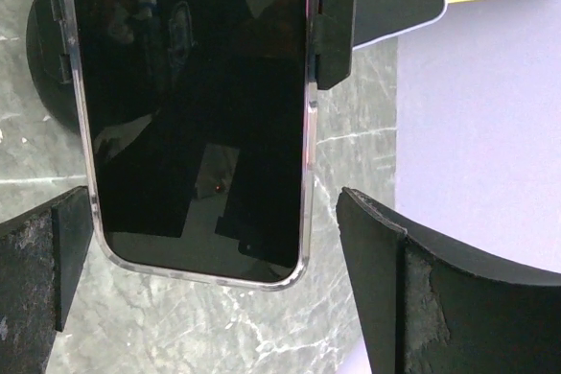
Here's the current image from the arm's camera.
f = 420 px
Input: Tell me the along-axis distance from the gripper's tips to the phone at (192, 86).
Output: 0.7 cm
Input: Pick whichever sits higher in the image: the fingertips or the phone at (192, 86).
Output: the phone at (192, 86)
